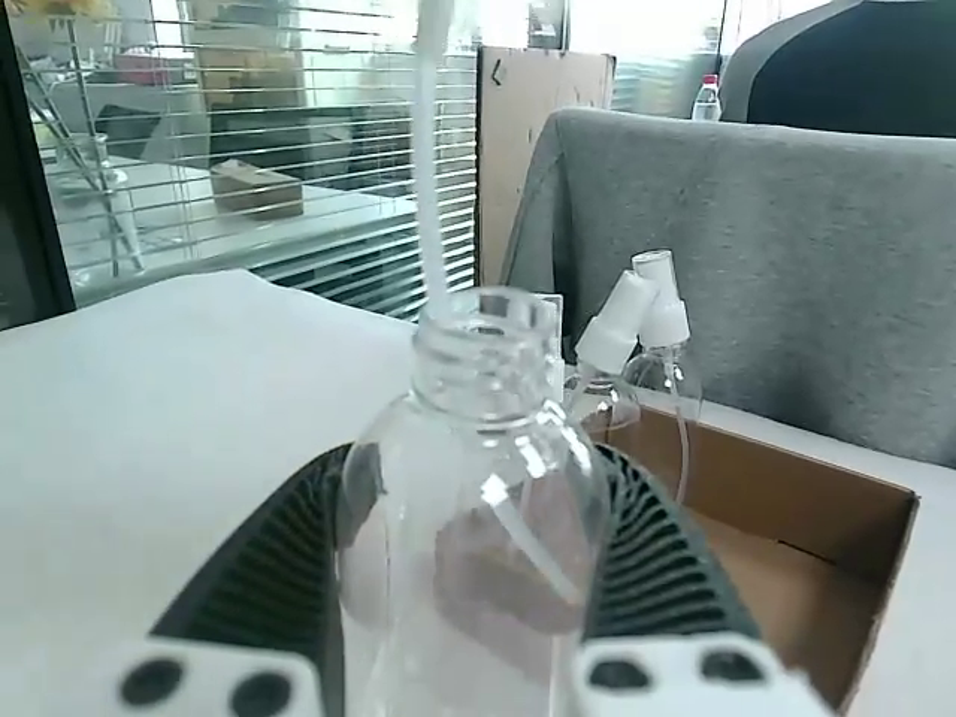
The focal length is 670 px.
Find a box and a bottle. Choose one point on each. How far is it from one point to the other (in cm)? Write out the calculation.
Box: at (808, 537), depth: about 33.4 cm
Bottle: at (475, 504), depth: about 10.3 cm
Gap in the image plane: about 17.2 cm
Depth gap = 33.4 - 10.3 = 23.1 cm
Total distance = sqrt(gap in the image plane^2 + depth gap^2) = sqrt(17.2^2 + 23.1^2) = 28.8 cm
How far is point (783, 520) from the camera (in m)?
0.339
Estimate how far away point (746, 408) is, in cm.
48.7
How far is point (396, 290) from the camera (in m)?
1.104
